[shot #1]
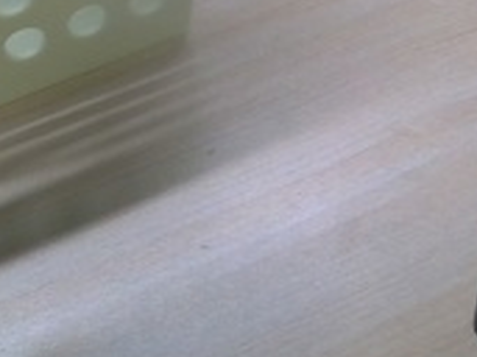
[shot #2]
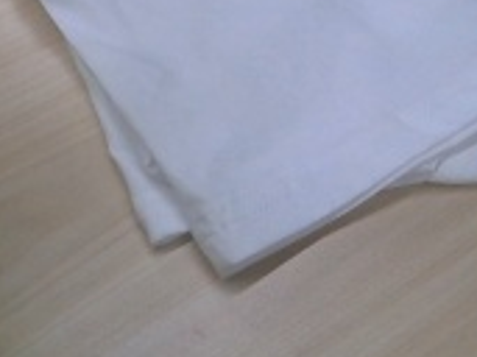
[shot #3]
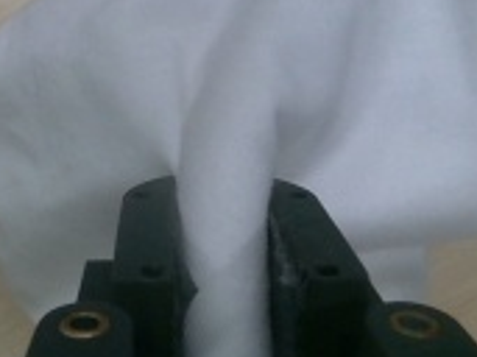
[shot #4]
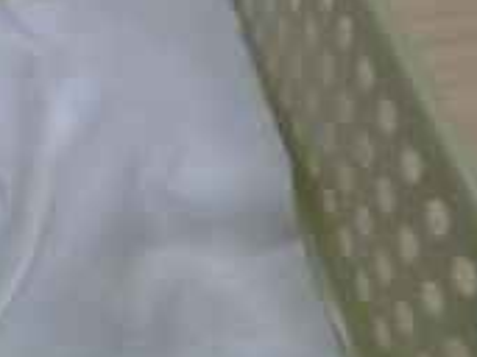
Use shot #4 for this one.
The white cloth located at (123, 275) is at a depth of 18 cm.
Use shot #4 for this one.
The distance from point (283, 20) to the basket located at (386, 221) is 8 cm.
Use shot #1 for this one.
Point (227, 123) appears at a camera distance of 16 cm.
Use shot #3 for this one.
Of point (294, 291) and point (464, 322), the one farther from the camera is point (464, 322).
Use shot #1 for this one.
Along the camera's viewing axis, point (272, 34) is 17 cm out.
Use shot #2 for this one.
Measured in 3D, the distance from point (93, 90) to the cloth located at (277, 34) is 8 cm.
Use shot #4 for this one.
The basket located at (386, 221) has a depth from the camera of 17 cm.
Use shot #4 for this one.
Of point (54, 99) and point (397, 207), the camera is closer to point (397, 207).
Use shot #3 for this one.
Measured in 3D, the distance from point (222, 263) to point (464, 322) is 20 cm.
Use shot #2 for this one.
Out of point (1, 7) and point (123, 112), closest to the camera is point (123, 112).
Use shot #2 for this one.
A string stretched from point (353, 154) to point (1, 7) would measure 17 cm.
